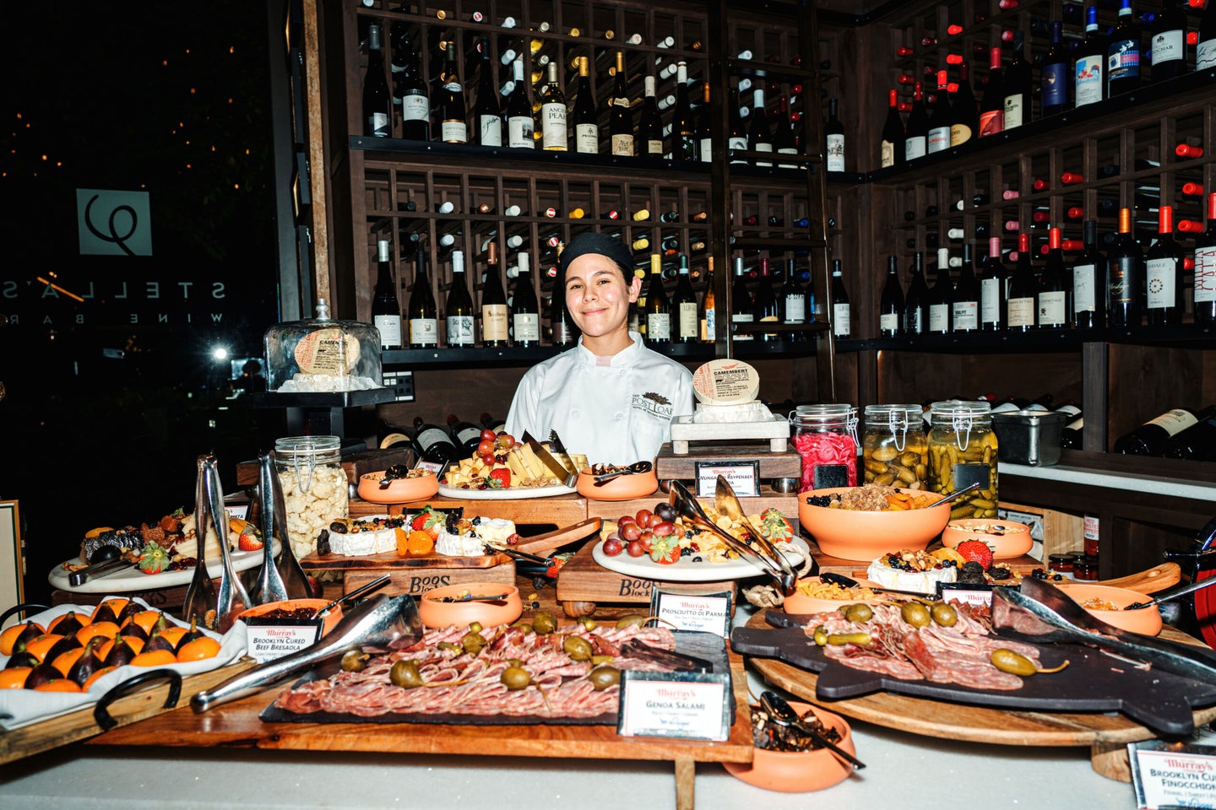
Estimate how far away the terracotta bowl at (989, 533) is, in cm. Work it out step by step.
Edges: (943, 532), (1032, 544)
Real size ≈ 19.9 cm
Apparent size = sqrt((1032 - 943)^2 + (544 - 532)^2) = 90 px
Focal length ≈ 720 px
Depth = focal length * real size / apparent size = 720 * 19.9 / 90 = 159.2 cm
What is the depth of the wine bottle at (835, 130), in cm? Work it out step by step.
Edges: (833, 97), (835, 172)
Real size ≈ 39.1 cm
Apparent size = sqrt((835 - 833)^2 + (172 - 97)^2) = 75 px
Depth = focal length * real size / apparent size = 720 * 39.1 / 75 = 375.4 cm
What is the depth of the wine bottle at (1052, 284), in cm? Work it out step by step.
Edges: (1057, 226), (1052, 328)
Real size ≈ 40.3 cm
Apparent size = sqrt((1057 - 1052)^2 + (328 - 226)^2) = 102 px
Depth = focal length * real size / apparent size = 720 * 40.3 / 102 = 284.5 cm
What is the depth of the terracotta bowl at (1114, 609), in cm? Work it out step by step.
Edges: (1056, 586), (1161, 619)
Real size ≈ 18.4 cm
Apparent size = sqrt((1161 - 1056)^2 + (619 - 586)^2) = 110 px
Depth = focal length * real size / apparent size = 720 * 18.4 / 110 = 120.4 cm
